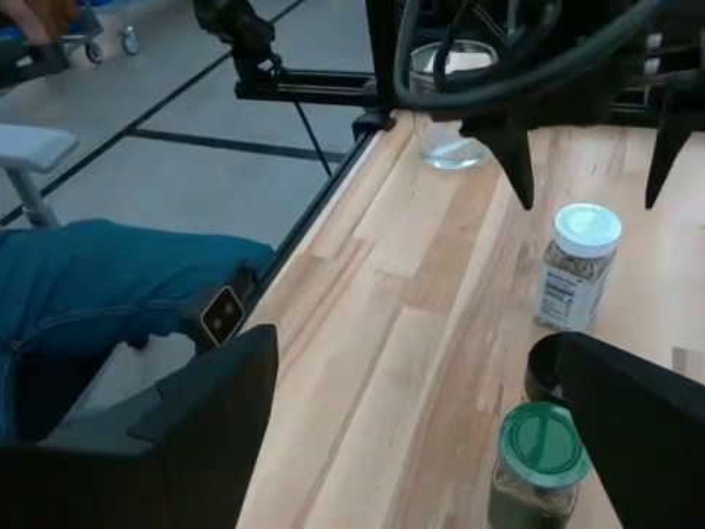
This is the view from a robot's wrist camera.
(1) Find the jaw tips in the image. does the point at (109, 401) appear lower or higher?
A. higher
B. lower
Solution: B.
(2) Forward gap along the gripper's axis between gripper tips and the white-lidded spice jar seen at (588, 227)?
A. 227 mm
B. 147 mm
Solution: A.
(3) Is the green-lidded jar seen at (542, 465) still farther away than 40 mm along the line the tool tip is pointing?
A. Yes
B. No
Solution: A.
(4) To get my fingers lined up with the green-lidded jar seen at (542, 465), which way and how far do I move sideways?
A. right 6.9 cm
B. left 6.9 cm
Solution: A.
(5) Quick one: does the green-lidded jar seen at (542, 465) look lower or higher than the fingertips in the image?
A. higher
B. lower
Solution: B.
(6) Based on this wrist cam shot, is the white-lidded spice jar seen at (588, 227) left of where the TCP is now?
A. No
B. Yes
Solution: A.
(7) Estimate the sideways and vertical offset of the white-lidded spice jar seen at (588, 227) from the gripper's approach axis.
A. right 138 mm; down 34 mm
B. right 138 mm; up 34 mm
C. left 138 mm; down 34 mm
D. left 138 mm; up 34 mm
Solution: A.
